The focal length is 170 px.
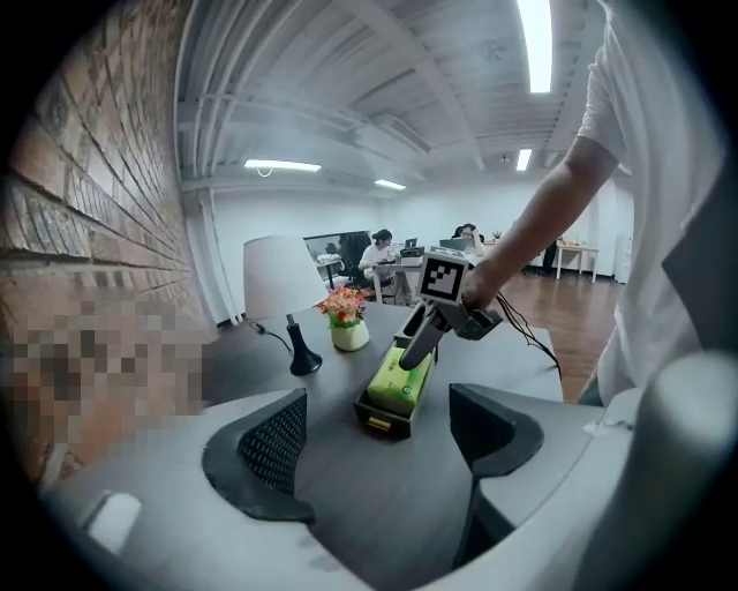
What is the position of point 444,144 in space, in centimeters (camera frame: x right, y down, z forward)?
(135.7, -287.5, 253.9)

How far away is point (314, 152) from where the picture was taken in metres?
2.40

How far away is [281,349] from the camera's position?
1.923 ft

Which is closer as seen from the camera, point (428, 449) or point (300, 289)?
point (428, 449)

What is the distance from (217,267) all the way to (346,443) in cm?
347.2

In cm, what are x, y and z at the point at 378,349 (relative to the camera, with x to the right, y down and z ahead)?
(1.9, 16.4, 53.0)

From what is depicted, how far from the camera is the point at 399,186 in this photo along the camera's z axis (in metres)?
3.98

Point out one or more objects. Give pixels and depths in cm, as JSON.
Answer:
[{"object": "box", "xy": [385, 414], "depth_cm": 26.3}]

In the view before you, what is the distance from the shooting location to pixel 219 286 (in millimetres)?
2475

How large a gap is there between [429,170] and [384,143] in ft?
7.32

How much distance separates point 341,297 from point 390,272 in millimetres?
1917

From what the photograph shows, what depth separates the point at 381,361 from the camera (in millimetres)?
470

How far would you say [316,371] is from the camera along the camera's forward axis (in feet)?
1.52

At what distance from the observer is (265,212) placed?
9.561ft

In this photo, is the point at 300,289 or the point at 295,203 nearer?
the point at 300,289

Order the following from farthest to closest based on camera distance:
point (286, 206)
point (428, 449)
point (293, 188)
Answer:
point (286, 206), point (293, 188), point (428, 449)

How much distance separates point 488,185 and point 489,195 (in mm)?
246

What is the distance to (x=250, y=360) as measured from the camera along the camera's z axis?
528 millimetres
